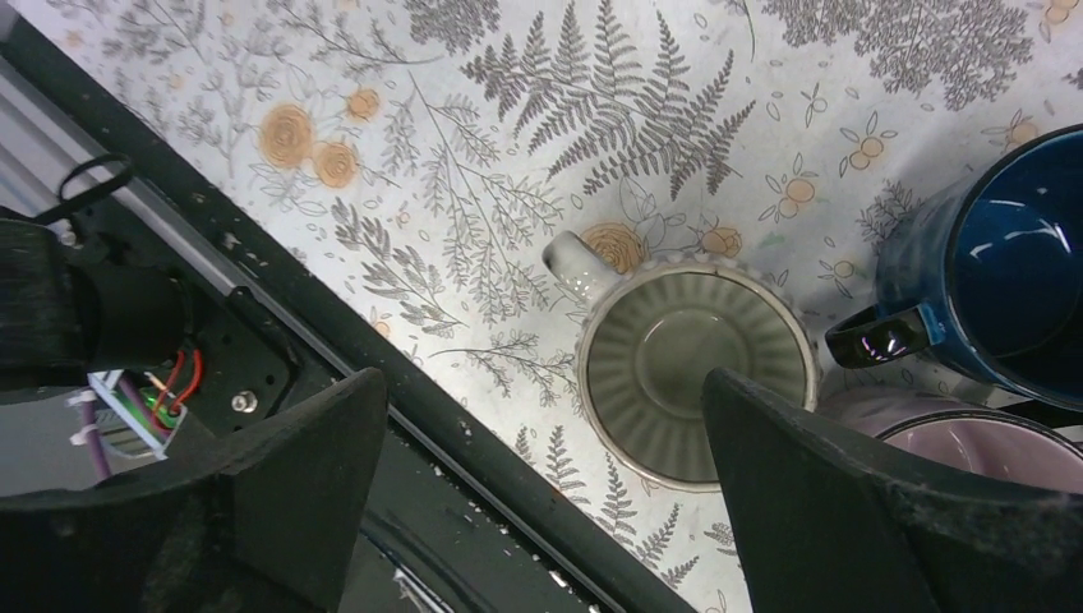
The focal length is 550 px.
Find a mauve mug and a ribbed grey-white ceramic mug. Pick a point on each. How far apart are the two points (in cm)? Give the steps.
Mauve mug: pixel (972, 437), depth ≈ 18.1 cm
Ribbed grey-white ceramic mug: pixel (686, 318), depth ≈ 27.8 cm
Gap across the image ≈ 8.1 cm
Depth gap = 27.8 - 18.1 = 9.7 cm
Total distance = sqrt(gap across the image^2 + depth gap^2) = sqrt(8.1^2 + 9.7^2) = 12.6 cm
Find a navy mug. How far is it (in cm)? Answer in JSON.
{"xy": [980, 267], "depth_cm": 24.2}
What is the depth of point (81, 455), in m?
0.382
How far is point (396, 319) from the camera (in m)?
0.322
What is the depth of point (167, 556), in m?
0.065
